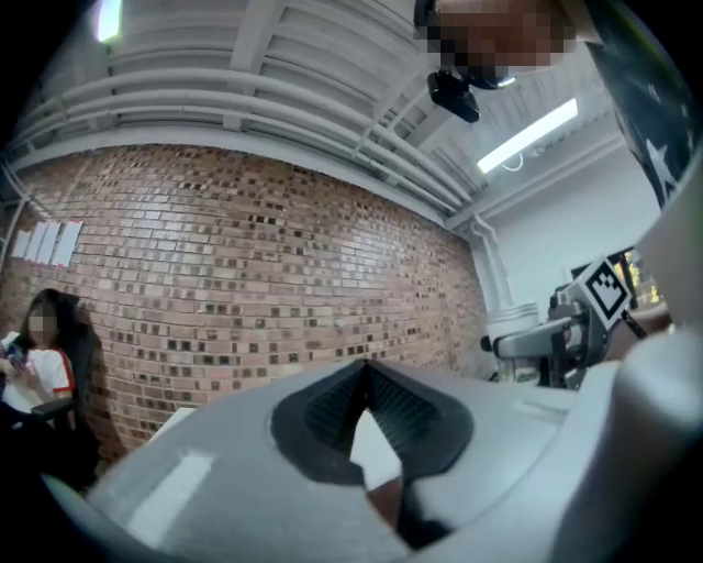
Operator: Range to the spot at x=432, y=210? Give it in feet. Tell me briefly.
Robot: The spot at x=432, y=210 sits about 6.7ft away.
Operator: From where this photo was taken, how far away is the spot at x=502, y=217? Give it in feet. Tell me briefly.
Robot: I'd say 6.1ft.
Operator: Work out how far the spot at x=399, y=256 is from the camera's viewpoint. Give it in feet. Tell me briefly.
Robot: The depth is 4.5ft.
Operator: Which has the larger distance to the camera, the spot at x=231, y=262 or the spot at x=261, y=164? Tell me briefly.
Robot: The spot at x=261, y=164, it's more distant.
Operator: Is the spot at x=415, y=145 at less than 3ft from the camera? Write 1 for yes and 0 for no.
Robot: 0
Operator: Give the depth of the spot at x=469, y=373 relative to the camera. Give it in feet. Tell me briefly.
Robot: Somewhere near 4.8ft.
